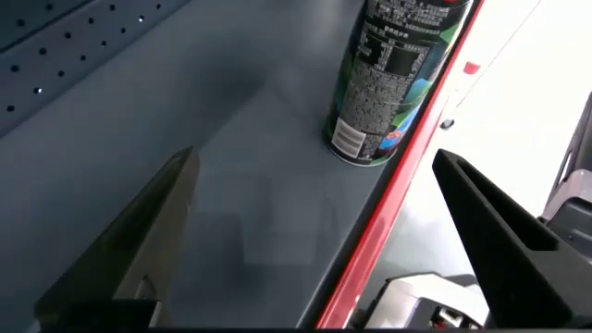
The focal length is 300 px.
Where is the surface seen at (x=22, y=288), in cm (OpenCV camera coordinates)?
(-18.3, 7.7, 20.2)

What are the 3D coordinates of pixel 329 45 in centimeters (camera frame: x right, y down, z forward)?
(3.7, -14.2, 33.7)

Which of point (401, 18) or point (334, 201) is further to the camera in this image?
point (334, 201)

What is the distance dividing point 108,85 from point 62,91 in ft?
0.130

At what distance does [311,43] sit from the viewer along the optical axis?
1.111 feet

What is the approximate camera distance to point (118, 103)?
0.936ft

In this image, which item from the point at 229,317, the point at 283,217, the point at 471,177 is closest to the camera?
the point at 471,177

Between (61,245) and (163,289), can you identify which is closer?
(163,289)

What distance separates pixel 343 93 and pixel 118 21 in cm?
24.6

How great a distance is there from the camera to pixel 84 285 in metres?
0.069

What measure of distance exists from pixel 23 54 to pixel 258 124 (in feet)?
0.650

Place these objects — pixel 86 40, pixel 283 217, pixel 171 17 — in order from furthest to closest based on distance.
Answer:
pixel 171 17
pixel 86 40
pixel 283 217

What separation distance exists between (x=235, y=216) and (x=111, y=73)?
20.7 cm

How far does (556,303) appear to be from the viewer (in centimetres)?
7.0

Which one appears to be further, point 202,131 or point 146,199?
point 202,131

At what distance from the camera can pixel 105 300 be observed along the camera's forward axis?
0.066 m

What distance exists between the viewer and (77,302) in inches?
2.57

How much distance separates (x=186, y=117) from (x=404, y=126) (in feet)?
0.625

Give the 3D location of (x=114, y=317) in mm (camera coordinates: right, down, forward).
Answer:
(-38, 30, 62)

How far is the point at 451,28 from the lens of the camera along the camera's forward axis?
160 mm

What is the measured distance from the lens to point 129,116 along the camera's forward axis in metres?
0.278

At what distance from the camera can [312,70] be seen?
31.6 centimetres
